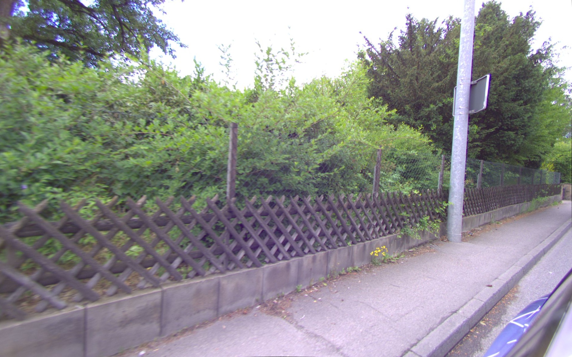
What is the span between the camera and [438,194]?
590 cm

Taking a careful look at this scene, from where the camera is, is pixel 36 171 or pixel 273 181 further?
pixel 273 181

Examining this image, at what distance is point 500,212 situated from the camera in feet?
28.9

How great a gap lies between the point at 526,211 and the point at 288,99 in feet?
41.0

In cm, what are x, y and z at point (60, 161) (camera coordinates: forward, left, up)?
(224, 168, 10)

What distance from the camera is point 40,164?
8.43 ft

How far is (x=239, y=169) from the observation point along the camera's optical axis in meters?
3.34

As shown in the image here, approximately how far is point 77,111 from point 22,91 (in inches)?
19.5

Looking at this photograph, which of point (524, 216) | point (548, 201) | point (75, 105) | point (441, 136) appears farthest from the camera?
point (548, 201)

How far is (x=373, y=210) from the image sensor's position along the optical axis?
4867 millimetres

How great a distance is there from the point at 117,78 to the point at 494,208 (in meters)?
9.77

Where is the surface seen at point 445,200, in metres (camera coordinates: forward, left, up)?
(6.04, -3.34, -0.50)

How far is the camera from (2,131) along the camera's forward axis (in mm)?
2721

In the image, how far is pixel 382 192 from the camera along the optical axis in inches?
210

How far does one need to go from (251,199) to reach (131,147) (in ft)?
4.33

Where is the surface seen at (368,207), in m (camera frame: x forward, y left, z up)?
(4.25, -1.25, -0.45)

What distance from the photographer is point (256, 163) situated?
332 centimetres

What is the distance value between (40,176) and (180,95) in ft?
6.03

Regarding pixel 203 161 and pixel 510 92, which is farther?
pixel 510 92

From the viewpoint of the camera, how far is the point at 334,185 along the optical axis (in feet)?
16.2

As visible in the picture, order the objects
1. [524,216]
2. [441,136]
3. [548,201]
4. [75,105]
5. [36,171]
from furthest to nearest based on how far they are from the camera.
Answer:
[548,201] > [524,216] > [441,136] > [75,105] > [36,171]

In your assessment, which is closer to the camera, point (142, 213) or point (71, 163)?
point (71, 163)

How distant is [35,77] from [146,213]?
1873 millimetres
